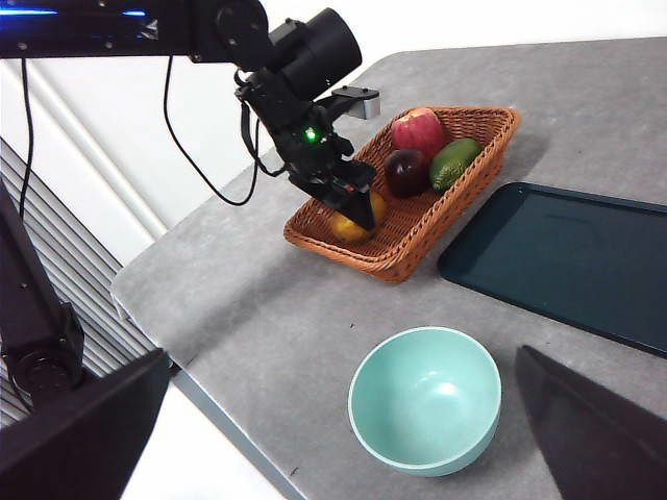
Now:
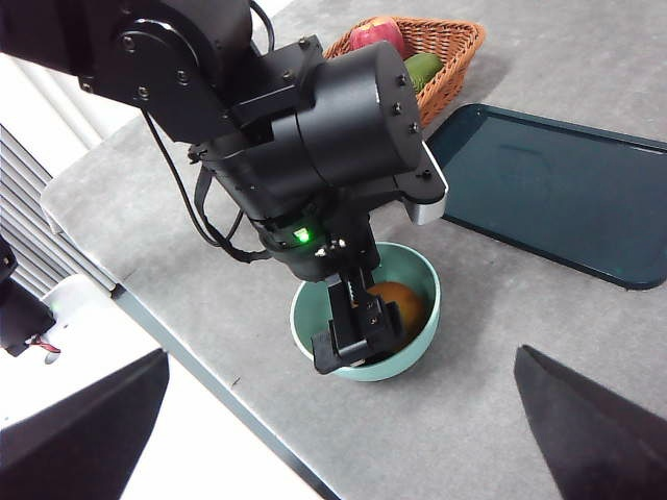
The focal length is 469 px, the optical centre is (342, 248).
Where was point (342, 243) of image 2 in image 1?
moved
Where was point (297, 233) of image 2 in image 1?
moved
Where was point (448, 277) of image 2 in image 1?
[505, 359]
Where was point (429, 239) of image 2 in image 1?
[480, 319]
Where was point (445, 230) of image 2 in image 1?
[496, 309]
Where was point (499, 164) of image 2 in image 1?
[546, 240]
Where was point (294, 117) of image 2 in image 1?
moved
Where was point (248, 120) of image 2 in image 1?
moved
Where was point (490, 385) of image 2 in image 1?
hidden
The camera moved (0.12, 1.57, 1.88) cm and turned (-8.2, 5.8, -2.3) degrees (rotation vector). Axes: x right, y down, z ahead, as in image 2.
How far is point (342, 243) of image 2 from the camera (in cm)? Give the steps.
In image 1: it moved, so can't triangulate
Estimated depth ≈ 29.7 cm
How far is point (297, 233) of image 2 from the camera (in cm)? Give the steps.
In image 1: it moved, so can't triangulate
Estimated depth ≈ 28.2 cm
